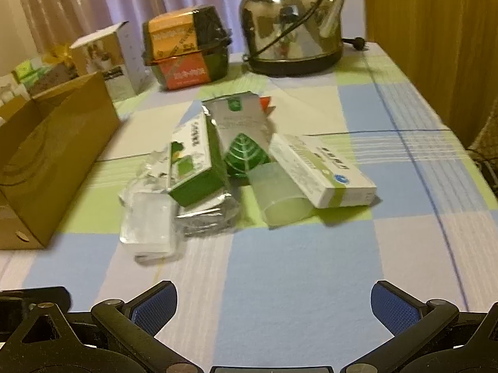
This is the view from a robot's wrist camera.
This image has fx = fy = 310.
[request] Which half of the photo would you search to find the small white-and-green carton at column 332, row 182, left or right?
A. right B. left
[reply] A
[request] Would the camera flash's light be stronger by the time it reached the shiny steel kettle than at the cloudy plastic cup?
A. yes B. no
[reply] B
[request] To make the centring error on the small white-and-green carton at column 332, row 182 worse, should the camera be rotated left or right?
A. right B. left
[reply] B
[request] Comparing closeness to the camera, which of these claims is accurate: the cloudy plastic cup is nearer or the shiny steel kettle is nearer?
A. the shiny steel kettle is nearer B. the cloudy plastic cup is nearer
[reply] B
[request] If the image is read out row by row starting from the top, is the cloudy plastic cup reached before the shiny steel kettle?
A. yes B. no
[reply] B
